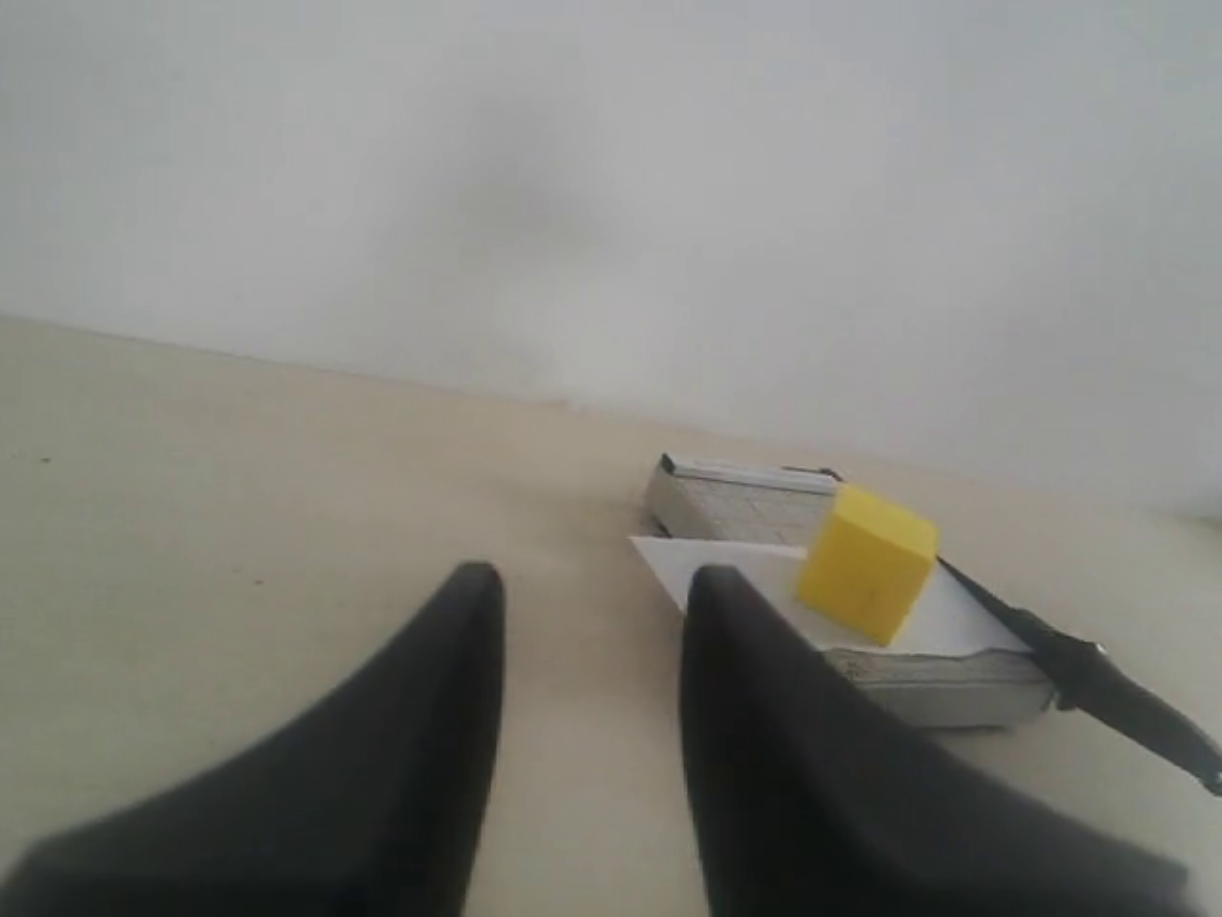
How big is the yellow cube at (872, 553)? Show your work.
Actual size ≈ 8.0 cm
Edge pixels: (839, 621), (897, 505)
Size in the image = sqrt((897 - 839)^2 + (621 - 505)^2) = 130 px
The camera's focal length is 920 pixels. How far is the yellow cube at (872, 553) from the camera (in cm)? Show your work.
Distance = focal length * actual size / size in the image = 920 * 8.0 / 130 = 56.6 cm
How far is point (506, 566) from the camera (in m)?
0.542
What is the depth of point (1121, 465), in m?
1.138
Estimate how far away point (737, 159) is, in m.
0.727
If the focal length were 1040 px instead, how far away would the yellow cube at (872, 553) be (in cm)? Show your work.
Distance = focal length * actual size / size in the image = 1040 * 8.0 / 130 = 64.0 cm
